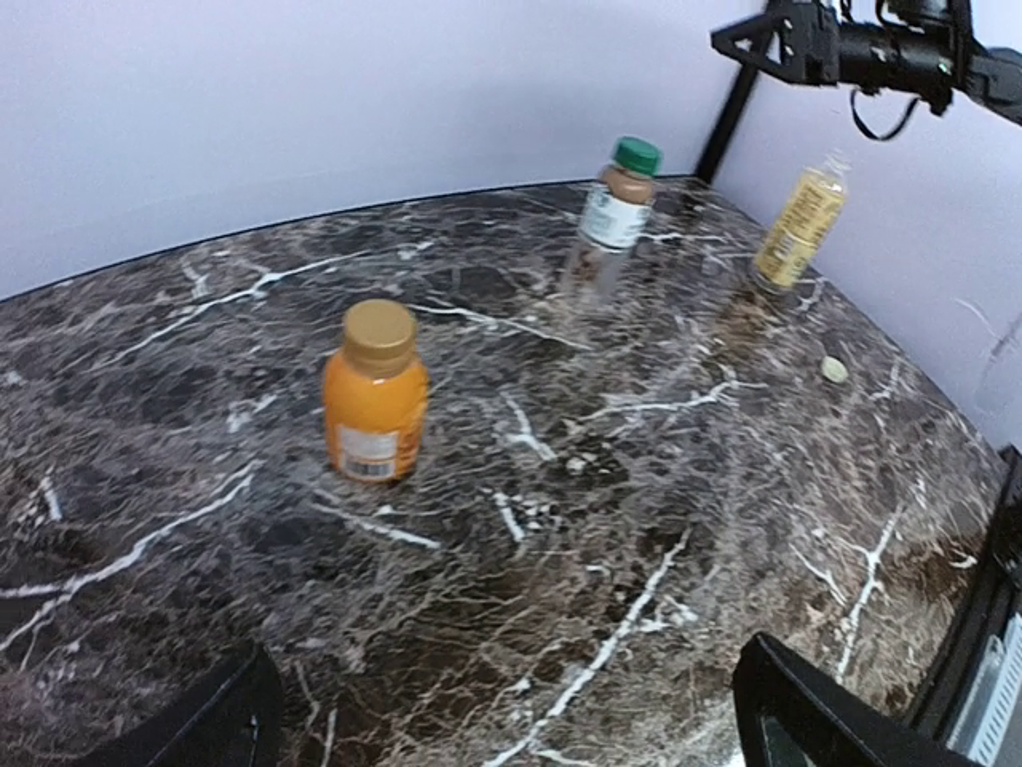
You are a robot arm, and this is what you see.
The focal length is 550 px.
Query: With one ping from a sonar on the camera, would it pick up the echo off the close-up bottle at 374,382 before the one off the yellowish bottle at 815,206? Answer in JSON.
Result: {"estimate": "yes"}
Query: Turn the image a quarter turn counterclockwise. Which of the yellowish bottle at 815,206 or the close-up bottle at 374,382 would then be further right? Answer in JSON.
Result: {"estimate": "the close-up bottle"}
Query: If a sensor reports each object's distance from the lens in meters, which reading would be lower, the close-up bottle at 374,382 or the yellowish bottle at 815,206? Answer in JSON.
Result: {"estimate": "the close-up bottle"}
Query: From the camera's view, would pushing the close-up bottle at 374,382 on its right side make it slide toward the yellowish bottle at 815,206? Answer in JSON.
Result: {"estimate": "no"}
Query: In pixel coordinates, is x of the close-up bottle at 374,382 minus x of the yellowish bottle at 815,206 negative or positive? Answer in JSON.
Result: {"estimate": "negative"}
